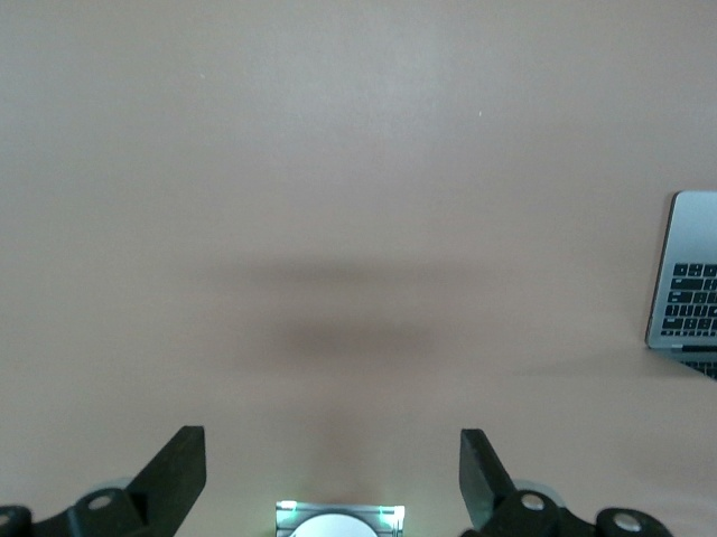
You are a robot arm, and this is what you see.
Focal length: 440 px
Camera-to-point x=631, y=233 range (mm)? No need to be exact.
547 mm
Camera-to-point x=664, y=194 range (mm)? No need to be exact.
535 mm
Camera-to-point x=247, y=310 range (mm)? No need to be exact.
574 mm
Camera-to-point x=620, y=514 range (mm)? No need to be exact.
99 mm
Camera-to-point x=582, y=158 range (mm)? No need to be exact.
524 mm
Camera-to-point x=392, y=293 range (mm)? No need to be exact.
568 mm
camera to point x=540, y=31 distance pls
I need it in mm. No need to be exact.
489 mm
